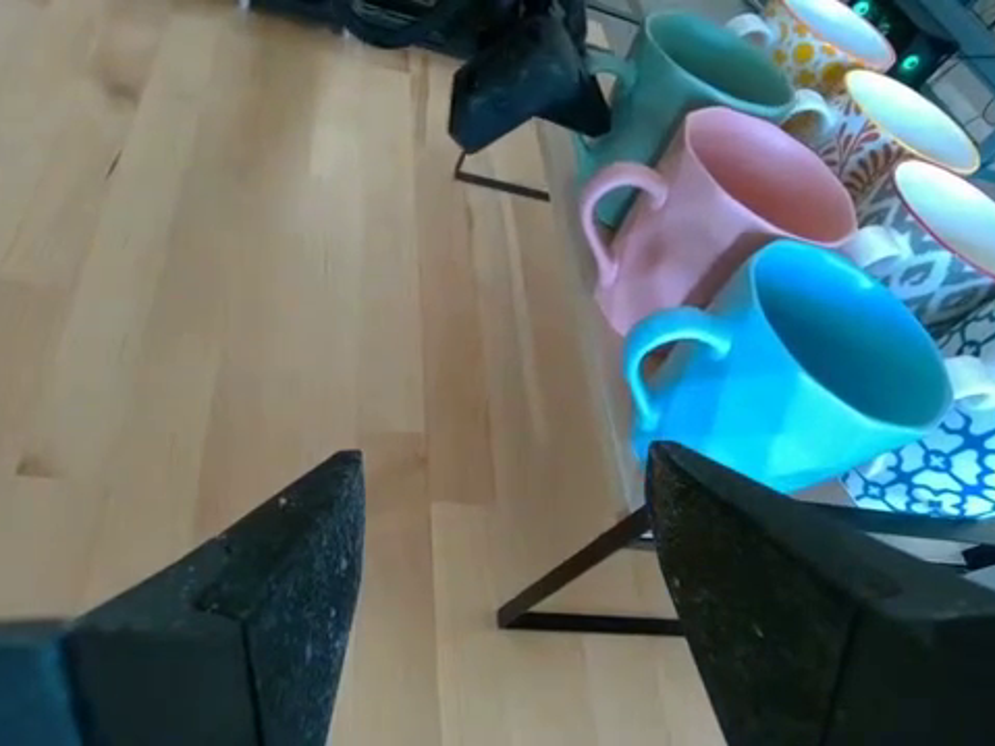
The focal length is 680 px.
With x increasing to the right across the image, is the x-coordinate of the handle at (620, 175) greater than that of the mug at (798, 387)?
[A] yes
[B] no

B

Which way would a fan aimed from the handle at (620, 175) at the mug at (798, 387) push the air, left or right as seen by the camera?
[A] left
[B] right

B

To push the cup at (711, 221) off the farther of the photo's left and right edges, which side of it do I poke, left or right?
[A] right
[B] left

A

